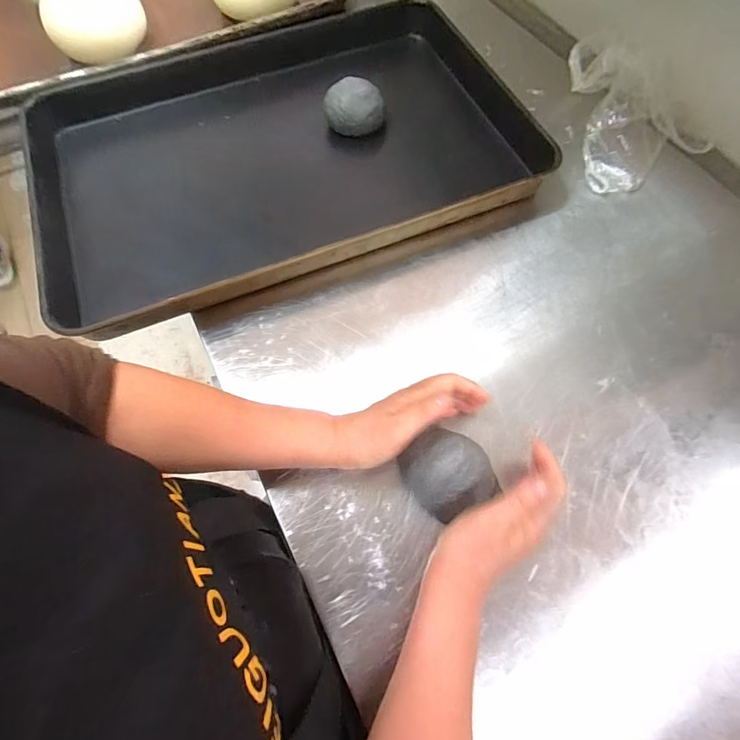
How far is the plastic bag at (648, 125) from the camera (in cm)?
55.6
